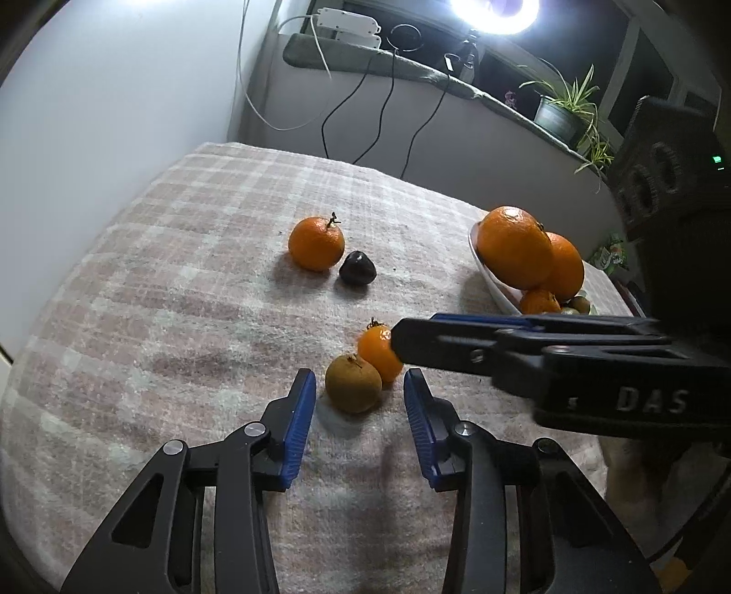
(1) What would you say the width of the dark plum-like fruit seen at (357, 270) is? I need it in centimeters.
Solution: Best guess: 2.3 centimeters.
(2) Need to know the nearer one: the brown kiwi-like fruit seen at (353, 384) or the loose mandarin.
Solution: Should be the brown kiwi-like fruit.
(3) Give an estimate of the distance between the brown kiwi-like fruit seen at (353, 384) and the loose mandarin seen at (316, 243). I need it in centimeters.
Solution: The distance is about 9.2 centimeters.
